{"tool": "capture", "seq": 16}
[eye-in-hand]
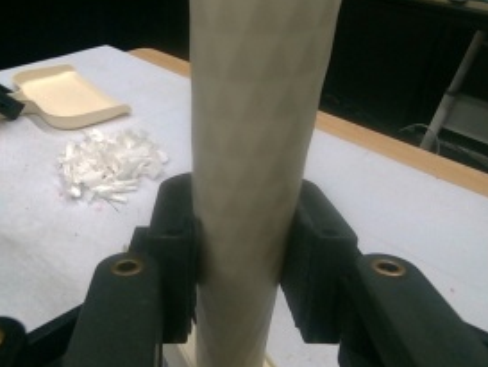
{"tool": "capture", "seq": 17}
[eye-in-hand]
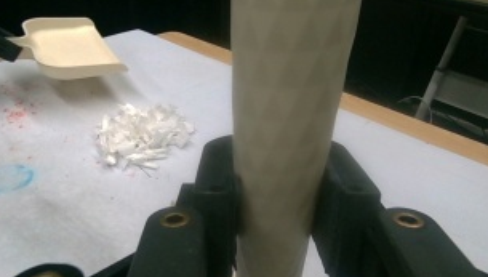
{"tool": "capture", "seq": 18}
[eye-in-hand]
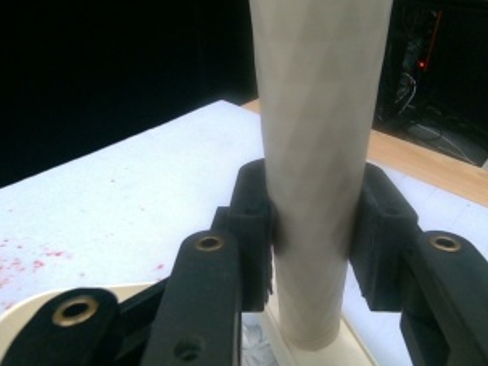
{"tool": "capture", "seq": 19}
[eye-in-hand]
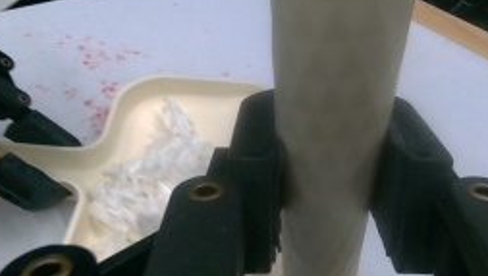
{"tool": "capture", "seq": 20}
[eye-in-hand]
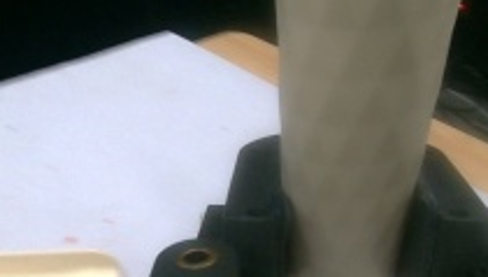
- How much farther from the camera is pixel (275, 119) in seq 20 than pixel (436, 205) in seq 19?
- 13.4 inches
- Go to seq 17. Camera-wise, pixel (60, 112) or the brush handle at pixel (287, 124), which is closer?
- The brush handle at pixel (287, 124)
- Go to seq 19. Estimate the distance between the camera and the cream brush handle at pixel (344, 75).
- 2.7 inches
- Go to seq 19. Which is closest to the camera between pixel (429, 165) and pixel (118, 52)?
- Pixel (429, 165)
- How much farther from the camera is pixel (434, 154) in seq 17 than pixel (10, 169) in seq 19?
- 8.4 inches
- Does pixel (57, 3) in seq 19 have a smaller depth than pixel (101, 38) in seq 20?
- Yep
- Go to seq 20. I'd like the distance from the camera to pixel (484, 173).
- 15.5 inches
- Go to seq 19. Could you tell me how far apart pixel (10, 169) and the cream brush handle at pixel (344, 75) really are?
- 7.9 inches
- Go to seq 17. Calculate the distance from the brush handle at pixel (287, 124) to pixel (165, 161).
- 12.8 inches
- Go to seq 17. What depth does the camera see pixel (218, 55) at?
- 27.5 inches
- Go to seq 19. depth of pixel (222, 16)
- 16.6 inches
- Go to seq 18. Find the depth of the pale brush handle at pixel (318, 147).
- 2.7 inches
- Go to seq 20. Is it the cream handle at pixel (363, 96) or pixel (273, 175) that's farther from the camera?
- Pixel (273, 175)
